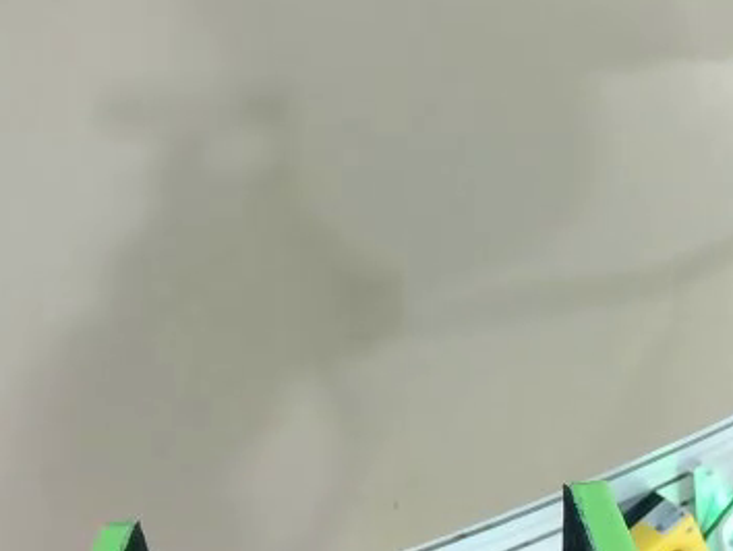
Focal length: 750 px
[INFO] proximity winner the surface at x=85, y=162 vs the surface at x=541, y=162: the surface at x=85, y=162
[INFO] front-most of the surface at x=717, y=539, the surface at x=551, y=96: the surface at x=551, y=96
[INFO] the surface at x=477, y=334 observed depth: 39.6 cm
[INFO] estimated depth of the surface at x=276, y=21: 34.4 cm
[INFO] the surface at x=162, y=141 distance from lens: 33.8 cm
